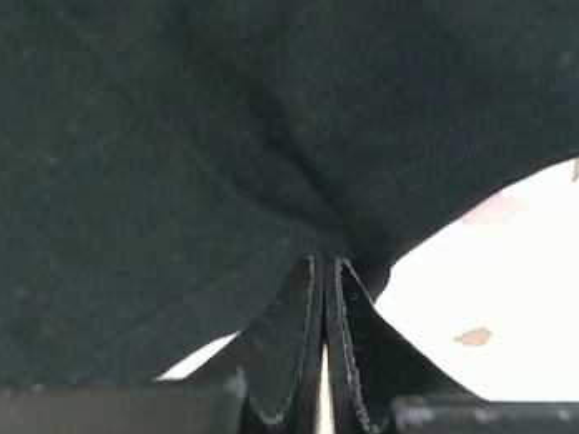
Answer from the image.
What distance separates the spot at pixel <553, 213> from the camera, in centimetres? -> 17.2 centimetres
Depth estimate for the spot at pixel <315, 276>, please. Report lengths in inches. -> 5.1 inches
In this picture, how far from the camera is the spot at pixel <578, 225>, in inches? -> 6.8 inches
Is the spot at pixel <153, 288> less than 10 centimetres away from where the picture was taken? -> no
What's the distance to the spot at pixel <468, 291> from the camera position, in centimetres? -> 18.9 centimetres
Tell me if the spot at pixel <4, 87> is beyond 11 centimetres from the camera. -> yes
